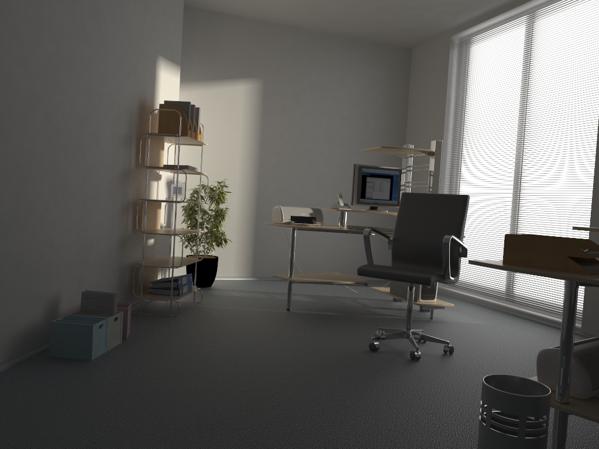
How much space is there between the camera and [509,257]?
199 cm

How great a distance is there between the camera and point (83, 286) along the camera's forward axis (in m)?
3.35

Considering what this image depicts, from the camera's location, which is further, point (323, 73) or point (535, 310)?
point (323, 73)

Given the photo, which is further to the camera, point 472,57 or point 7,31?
point 472,57

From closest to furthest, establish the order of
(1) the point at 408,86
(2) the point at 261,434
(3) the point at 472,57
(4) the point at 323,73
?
1. (2) the point at 261,434
2. (3) the point at 472,57
3. (4) the point at 323,73
4. (1) the point at 408,86

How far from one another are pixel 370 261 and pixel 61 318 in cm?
192

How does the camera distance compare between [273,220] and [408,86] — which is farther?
[408,86]

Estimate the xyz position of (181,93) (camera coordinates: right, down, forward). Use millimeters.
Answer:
(-1295, -1430, 5673)

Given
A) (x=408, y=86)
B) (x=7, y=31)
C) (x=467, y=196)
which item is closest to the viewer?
(x=7, y=31)

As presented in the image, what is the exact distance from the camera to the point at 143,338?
331 cm

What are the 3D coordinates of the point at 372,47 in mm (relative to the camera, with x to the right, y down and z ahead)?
(908, -2205, 6465)

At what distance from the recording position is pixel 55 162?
2.96 meters

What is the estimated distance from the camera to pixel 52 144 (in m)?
2.92

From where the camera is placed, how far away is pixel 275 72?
19.8 feet

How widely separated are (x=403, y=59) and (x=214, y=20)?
2.44 meters

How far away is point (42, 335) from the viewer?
294cm

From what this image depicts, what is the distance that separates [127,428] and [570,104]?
424 centimetres

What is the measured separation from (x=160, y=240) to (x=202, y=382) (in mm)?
2300

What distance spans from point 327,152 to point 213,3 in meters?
2.10

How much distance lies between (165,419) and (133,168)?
234 cm

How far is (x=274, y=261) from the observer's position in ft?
20.3

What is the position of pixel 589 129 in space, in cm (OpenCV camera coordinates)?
(245, -80, 439)

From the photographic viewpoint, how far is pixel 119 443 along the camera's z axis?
1.90 metres
